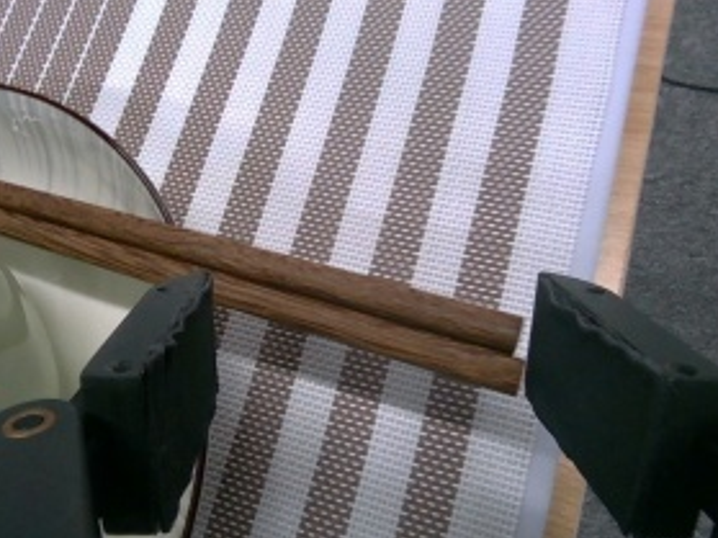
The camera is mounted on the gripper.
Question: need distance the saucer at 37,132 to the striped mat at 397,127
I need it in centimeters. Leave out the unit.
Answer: 9.8

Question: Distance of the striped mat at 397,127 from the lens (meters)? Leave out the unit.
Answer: 0.160

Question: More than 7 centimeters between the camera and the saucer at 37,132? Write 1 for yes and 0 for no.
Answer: 1

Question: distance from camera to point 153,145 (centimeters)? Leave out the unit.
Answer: 16.9

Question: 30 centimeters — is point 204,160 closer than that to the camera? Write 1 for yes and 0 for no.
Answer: 1

